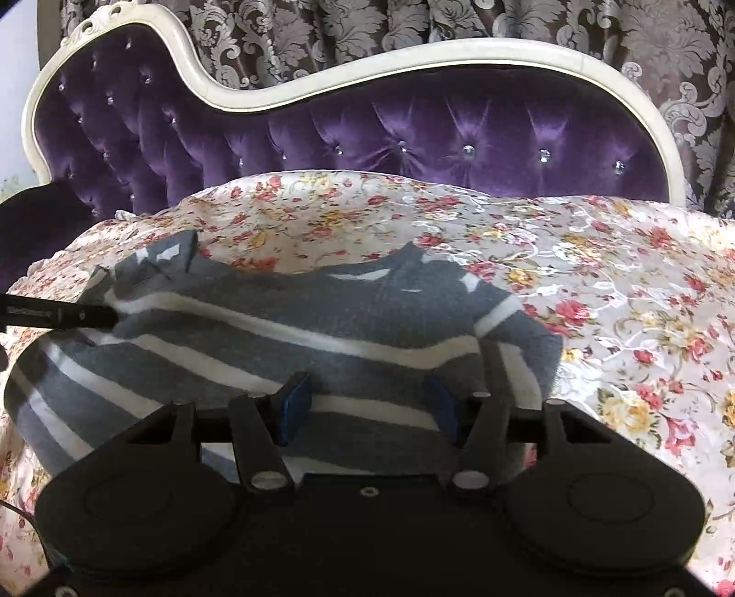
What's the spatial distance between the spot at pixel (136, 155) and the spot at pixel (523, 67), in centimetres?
Somewhere around 71.1 cm.
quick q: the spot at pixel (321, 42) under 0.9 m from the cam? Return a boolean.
true
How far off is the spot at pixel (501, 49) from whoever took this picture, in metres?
It's about 0.323 m away.
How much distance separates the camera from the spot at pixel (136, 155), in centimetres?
53.9 cm.
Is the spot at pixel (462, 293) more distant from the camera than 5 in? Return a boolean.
true
